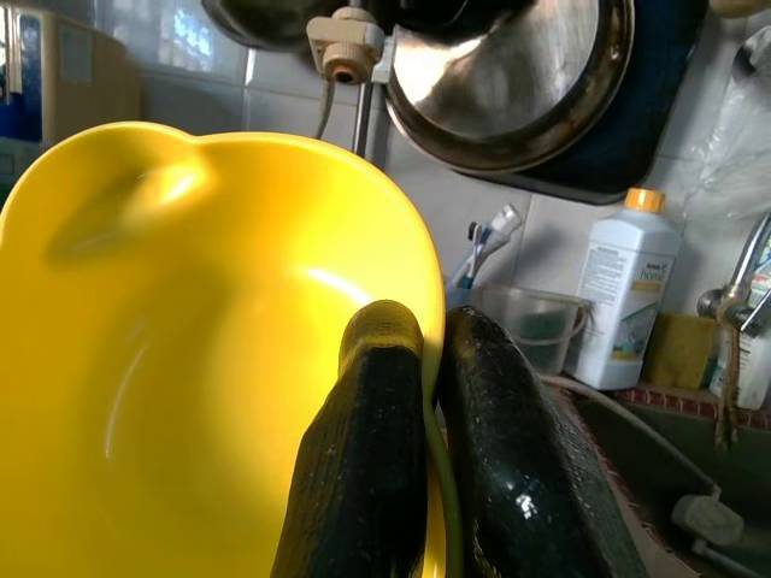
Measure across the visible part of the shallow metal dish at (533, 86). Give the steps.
Physical size ≈ 25.0 cm
Edge pixels: (388, 86), (617, 86)
Apparent size = 617 - 388 = 229 px
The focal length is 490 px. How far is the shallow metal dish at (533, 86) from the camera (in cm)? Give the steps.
Distance from the camera = focal length × physical size / apparent size = 490 × 25.0 / 229 = 53.5 cm
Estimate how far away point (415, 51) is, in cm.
54.1
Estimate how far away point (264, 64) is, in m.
0.61
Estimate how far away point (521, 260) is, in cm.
63.5
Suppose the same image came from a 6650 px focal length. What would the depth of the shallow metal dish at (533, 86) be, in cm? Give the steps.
Distance from the camera = focal length × physical size / apparent size = 6650 × 25.0 / 229 = 726.0 cm
